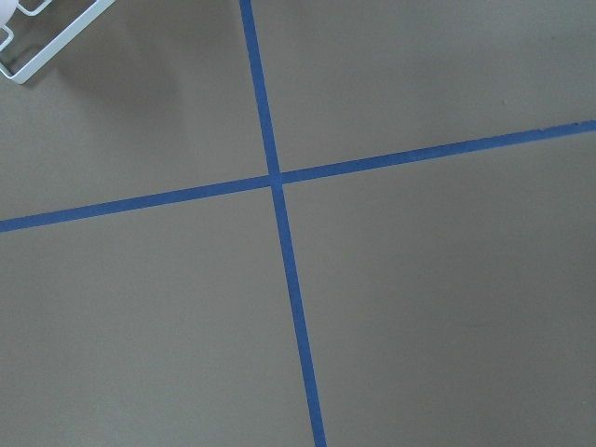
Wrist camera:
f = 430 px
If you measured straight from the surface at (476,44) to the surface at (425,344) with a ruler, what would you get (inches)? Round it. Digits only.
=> 10
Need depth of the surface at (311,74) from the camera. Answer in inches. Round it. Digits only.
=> 15
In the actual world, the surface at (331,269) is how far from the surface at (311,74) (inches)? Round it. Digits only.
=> 7
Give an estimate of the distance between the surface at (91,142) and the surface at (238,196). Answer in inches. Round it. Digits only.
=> 5
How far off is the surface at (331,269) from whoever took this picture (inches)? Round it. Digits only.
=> 15
